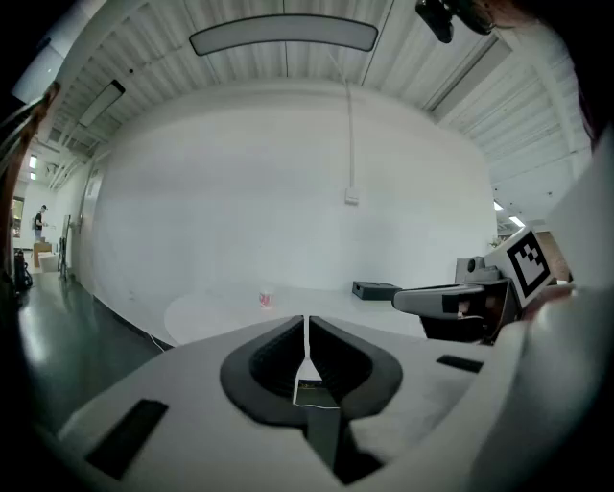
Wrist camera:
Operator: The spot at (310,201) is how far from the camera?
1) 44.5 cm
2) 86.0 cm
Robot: 2
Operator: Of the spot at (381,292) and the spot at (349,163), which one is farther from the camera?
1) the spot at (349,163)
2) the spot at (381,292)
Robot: 1
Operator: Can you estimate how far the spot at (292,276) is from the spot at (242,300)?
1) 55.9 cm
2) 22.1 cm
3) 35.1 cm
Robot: 3
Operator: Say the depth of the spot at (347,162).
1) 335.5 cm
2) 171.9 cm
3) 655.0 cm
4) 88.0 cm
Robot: 4
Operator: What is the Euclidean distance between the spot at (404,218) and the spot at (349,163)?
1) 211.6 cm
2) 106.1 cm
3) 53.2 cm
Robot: 3
